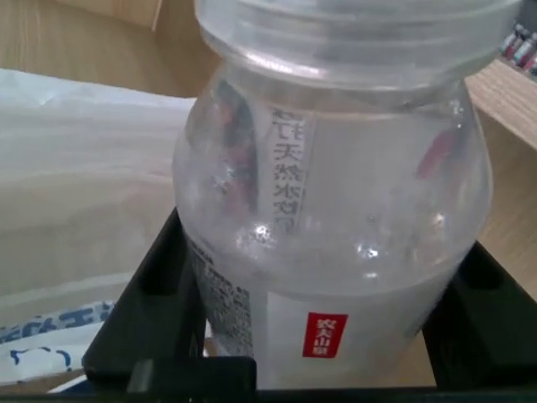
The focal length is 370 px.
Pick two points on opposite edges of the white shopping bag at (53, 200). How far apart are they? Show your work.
Actual size ~ 17.3 cm
Edge pixels: (53, 78), (53, 372)
Apparent size = 372 - 78 = 294 px
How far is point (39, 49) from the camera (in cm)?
52.8
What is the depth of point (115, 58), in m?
0.616
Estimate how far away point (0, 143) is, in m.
0.247
